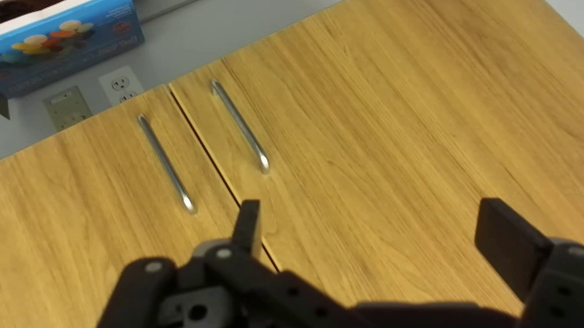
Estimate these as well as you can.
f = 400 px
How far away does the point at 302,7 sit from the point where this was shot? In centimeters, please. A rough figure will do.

Roughly 93cm

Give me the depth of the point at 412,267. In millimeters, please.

Roughly 363mm

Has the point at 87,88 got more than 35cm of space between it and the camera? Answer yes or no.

Yes

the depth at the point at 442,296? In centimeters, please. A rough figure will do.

Roughly 35cm

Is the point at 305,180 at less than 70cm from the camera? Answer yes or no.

Yes

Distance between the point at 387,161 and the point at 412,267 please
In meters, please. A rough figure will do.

Roughly 0.10m

